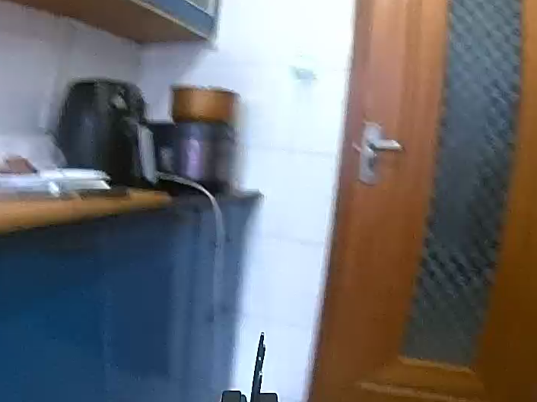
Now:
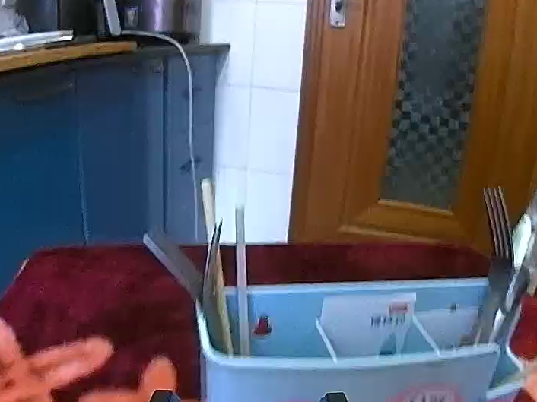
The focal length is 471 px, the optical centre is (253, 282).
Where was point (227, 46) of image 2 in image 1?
[258, 195]
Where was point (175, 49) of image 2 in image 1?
[207, 200]
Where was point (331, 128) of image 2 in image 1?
[355, 285]
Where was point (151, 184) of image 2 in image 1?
[174, 333]
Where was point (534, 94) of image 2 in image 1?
out of view
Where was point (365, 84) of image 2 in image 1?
[391, 242]
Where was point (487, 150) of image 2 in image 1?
[508, 306]
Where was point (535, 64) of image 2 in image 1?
out of view
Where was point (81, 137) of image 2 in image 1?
[109, 288]
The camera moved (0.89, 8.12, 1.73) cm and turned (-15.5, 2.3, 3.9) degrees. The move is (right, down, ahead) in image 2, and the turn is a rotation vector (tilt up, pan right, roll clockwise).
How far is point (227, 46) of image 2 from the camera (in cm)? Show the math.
In image 1: (258, 195)
Lens distortion: too large to triangulate
Depth by eye ≈ 142.7 cm
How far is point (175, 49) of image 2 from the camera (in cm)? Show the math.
In image 1: (207, 200)
Lens distortion: too large to triangulate
Depth by eye ≈ 111.7 cm
